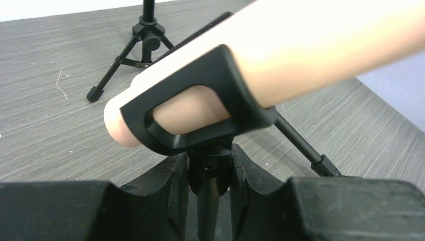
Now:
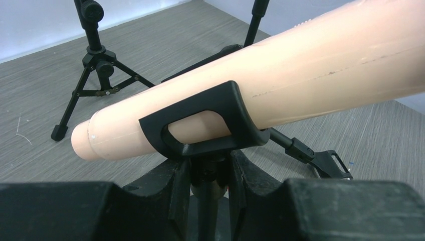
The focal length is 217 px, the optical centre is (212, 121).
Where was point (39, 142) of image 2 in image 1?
[75, 99]
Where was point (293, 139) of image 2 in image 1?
[323, 156]
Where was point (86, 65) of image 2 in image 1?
[135, 34]
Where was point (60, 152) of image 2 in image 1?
[92, 113]
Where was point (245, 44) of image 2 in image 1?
hidden
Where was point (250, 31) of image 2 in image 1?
hidden
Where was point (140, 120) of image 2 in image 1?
moved
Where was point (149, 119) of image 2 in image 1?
moved
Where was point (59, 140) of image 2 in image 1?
[93, 102]
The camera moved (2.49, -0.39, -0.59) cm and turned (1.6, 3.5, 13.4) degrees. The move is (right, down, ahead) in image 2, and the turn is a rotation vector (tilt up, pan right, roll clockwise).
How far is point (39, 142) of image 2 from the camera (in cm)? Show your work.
Same point in image 1: (75, 99)
Lens distortion: small
Without the rotation = (75, 99) rotated by (-1.6, -3.5, -13.4) degrees = (55, 140)
Shift in x = 55 - 39 = 16 px
Pixels from centre = 55 - 212 = -157 px
Depth = (focal length * move right - pixels from centre * move ahead) / shift = (217 * 2.49 - (-157) * (-0.59)) / 16 = (540.33 - 92.63) / 16 = 447.7 / 16 = 28.0 cm
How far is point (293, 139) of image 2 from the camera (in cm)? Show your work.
Same point in image 1: (323, 156)
Lens distortion: small
Without the rotation = (323, 156) rotated by (-1.6, -3.5, -13.4) degrees = (313, 137)
Shift in x = 313 - 293 = 20 px
Pixels from centre = 313 - 212 = 101 px
Depth = (focal length * move right - pixels from centre * move ahead) / shift = (217 * 2.49 - 101 * (-0.59)) / 20 = (540.33 - (-59.59)) / 20 = 599.92 / 20 = 30.0 cm
